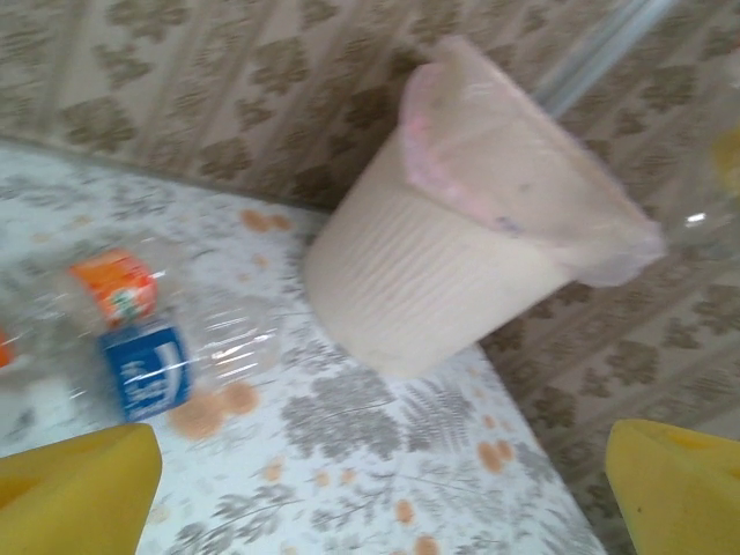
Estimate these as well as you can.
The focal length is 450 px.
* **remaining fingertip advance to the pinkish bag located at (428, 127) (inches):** 12.5
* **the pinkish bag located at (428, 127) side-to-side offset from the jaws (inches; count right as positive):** +1.6
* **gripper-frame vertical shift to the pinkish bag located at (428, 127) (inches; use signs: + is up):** +0.9
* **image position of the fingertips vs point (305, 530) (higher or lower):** higher
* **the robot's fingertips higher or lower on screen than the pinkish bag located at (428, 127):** lower
